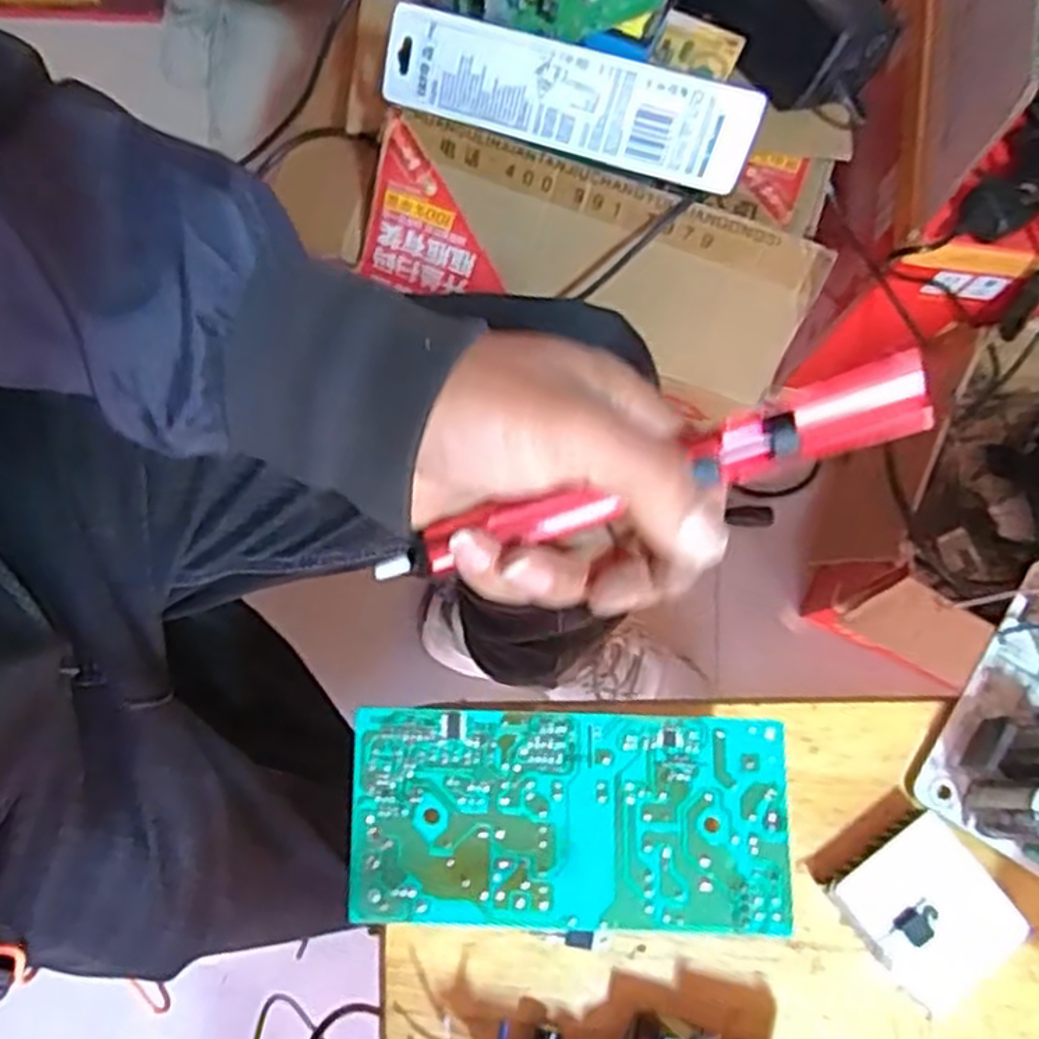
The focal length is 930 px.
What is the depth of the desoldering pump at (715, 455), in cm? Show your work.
Opposite edges: (375, 569), (927, 386)
Actual size ≈ 19.4 cm
Size in the image = √((927 - 375)² + (569 - 386)²) = 582 px
Depth = focal length × actual size / size in the image = 930 × 19.4 / 582 = 31.0 cm
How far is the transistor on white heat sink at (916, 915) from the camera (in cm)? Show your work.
Opposite edges: (874, 851), (984, 983)
Actual size ≈ 6.3 cm
Size in the image = √((984 - 874)² + (983 - 851)²) = 172 px
Depth = focal length × actual size / size in the image = 930 × 6.3 / 172 = 34.1 cm
